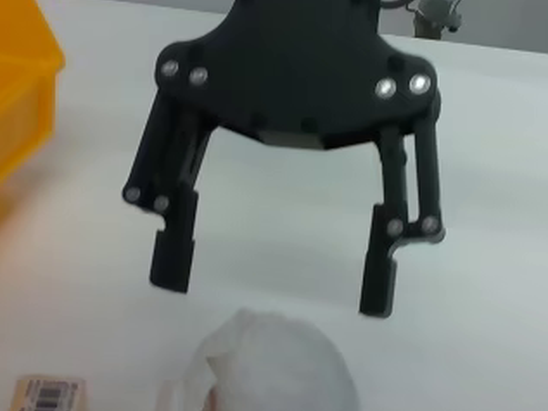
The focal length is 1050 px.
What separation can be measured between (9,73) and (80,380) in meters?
0.192

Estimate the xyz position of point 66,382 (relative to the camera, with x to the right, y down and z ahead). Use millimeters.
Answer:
(-68, 58, 348)

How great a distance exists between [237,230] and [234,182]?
2.10 inches

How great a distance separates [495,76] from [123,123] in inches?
11.01

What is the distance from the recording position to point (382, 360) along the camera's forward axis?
0.402 metres

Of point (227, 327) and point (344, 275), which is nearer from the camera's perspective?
point (227, 327)

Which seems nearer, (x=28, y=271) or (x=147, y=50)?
(x=28, y=271)

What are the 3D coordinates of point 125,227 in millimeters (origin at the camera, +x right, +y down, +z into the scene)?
(-68, 10, 480)

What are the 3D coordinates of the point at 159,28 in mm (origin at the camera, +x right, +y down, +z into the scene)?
(-84, -131, 771)

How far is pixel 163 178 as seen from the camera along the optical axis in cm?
31.8

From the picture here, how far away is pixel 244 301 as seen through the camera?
0.430 metres

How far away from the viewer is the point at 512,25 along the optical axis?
2.359 m

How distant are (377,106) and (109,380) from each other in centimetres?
14.5

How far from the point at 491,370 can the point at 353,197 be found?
149mm

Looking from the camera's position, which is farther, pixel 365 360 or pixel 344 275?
pixel 344 275

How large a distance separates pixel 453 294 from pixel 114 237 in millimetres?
150

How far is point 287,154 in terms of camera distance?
574 mm

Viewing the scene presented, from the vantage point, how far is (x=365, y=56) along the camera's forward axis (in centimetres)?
30.0

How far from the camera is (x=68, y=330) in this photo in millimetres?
399

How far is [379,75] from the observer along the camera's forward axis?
30.0cm

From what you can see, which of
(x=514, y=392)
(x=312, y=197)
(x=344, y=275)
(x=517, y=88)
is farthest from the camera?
(x=517, y=88)

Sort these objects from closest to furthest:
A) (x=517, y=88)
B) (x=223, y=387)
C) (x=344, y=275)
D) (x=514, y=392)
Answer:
1. (x=223, y=387)
2. (x=514, y=392)
3. (x=344, y=275)
4. (x=517, y=88)

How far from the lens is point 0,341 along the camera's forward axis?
1.275 ft
